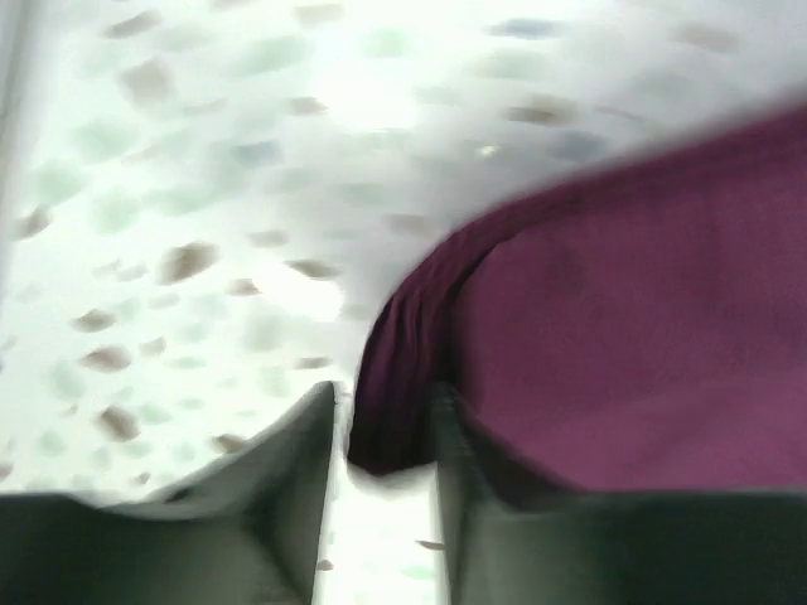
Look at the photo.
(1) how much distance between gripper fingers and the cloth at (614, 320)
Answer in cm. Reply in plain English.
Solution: About 11.6 centimetres from the cloth at (614, 320).
